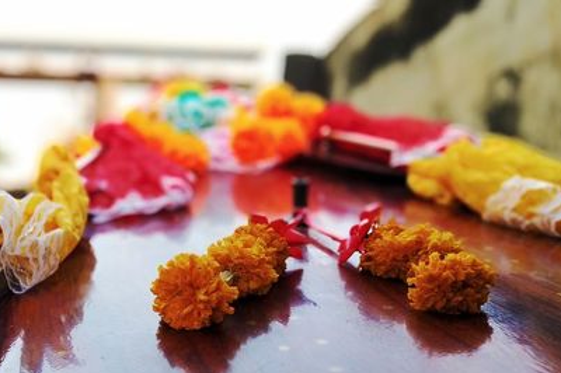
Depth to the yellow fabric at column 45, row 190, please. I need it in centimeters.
roughly 131 cm
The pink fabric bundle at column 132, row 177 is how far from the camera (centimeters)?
roughly 156 cm
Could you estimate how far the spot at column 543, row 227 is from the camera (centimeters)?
roughly 138 cm
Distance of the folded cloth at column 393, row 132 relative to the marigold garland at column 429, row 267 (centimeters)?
roughly 84 cm
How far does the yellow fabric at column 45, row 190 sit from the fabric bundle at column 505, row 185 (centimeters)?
roughly 52 cm
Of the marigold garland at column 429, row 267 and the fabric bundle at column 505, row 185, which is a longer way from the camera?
the fabric bundle
